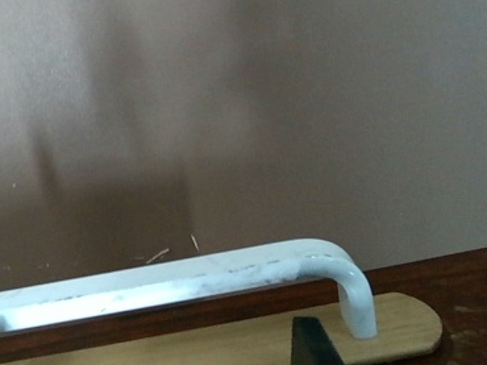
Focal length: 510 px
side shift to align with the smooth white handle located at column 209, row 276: right by 0.8 inches
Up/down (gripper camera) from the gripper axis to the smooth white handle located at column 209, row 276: up
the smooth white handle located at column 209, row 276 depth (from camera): 5.9 inches
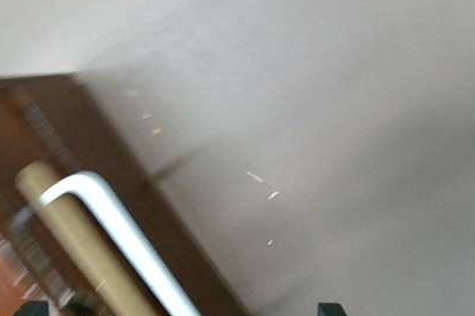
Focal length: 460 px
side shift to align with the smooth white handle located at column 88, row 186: left by 2.6 inches
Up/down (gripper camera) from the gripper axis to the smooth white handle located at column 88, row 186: up
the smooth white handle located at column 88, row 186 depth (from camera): 11.0 inches
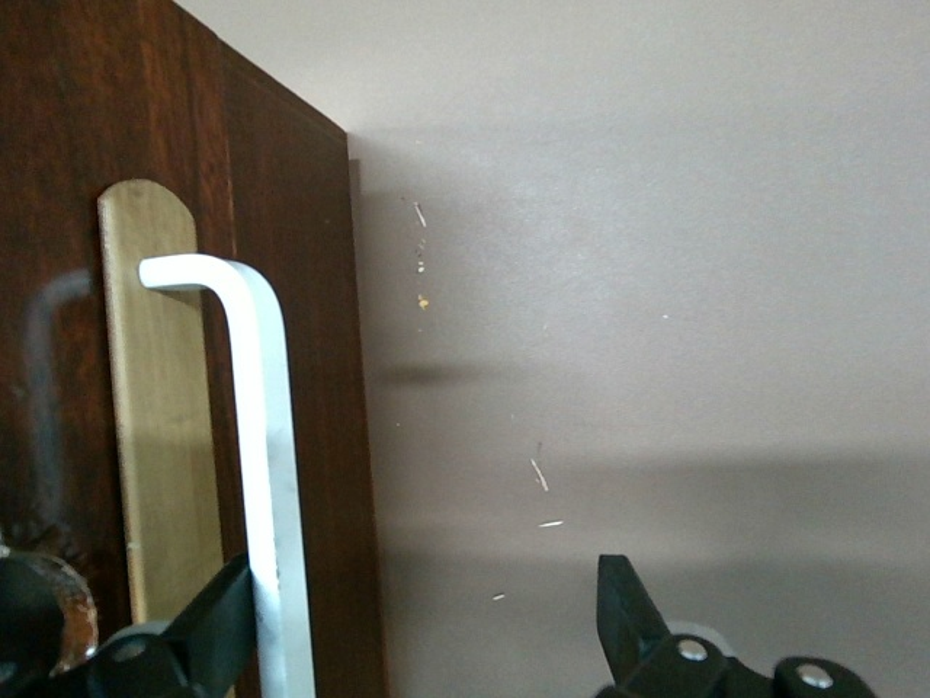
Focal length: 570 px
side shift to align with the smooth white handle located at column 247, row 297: left by 1.7 inches
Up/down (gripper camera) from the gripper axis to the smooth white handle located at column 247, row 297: up
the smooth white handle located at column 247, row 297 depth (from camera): 5.2 inches
